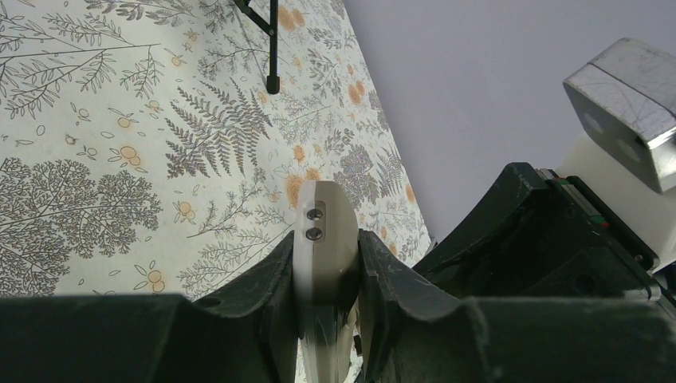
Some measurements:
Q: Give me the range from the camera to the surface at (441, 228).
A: Its depth is about 0.766 m.
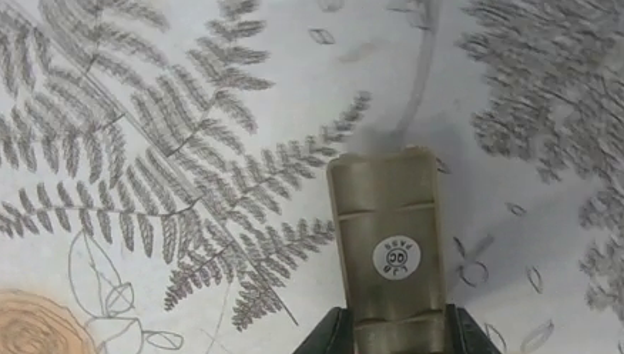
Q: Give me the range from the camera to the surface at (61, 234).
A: Its depth is about 0.164 m.
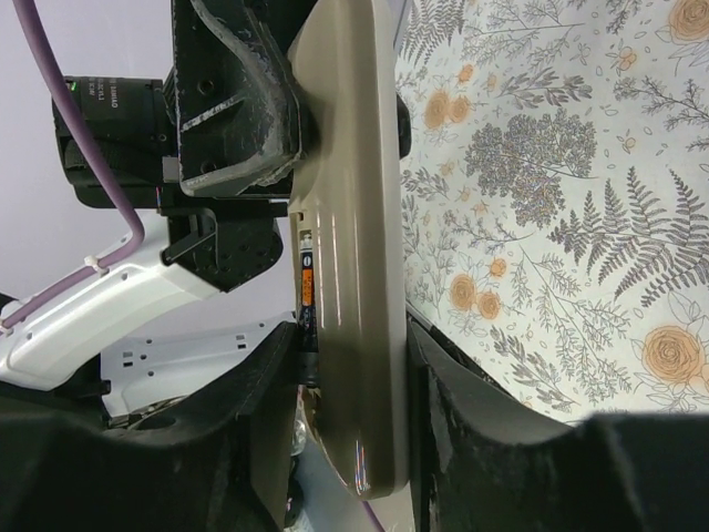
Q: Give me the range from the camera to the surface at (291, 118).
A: Its depth is about 0.119 m.
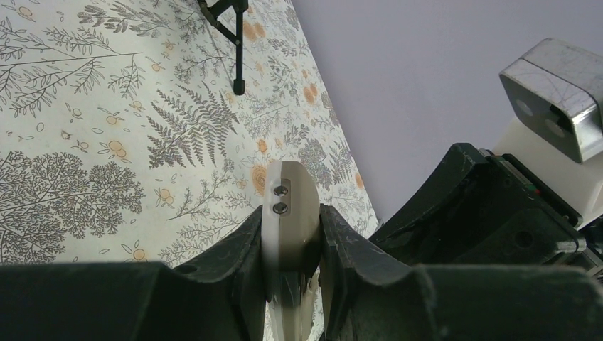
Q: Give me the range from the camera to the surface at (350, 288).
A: Its depth is about 0.061 m.
